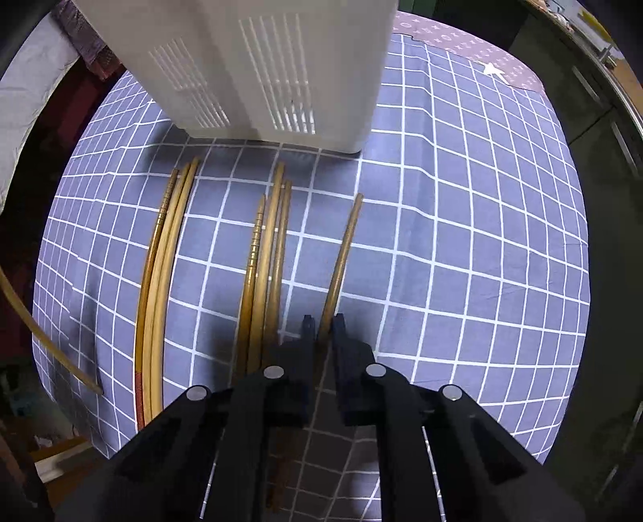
**Question:** Along the viewing direction, how far away is the table located at (462, 241)?
**Answer:** 133 millimeters

**Question:** Depth-wise, which is further back, the white holder located at (261, 68) or the single chopstick located at (342, 257)?
**Answer:** The single chopstick

**Question:** how much deeper in the frame is point (469, 153) than point (225, 414)
**Answer:** 76 millimeters

**Question:** Point (149, 297) — depth?
**Answer:** 136 millimeters

**Question:** Need the farther of point (350, 392) and point (165, 247) from the camera.
**Answer:** Point (165, 247)

**Question:** Distance of point (442, 425) from camera < 100 millimeters? True or false?
**Answer:** True

**Question:** what is distance between the white holder located at (261, 68) and the single chopstick located at (342, 257)
**Answer:** 105 millimeters

**Question:** I need the actual distance from point (225, 414) to the table located at (462, 241), not the on-screen one.
**Answer:** 150 millimeters

